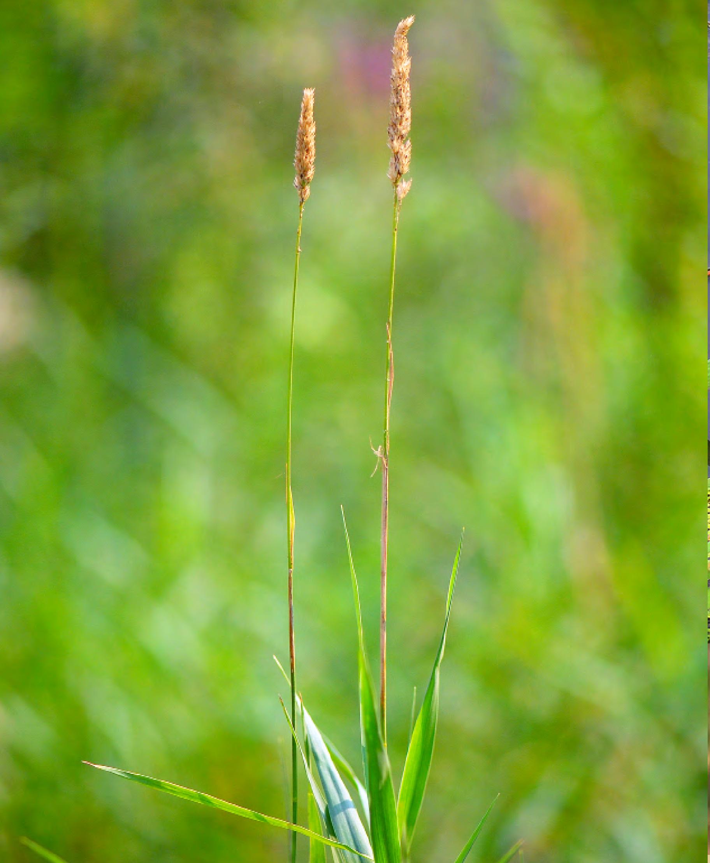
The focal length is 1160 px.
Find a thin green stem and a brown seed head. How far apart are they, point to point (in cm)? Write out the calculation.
Thin green stem: pixel (384, 489), depth ~ 43.5 cm
Brown seed head: pixel (399, 109), depth ~ 42.8 cm
Gap in the image plane ~ 14.1 cm
Depth gap = 43.5 - 42.8 = 0.7 cm
Total distance = sqrt(gap in the image plane**2 + depth gap**2) = sqrt(14.1**2 + 0.7**2) = 14.1 cm
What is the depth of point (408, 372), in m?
0.506
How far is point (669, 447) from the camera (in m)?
0.533
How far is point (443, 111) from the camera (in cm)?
50.6
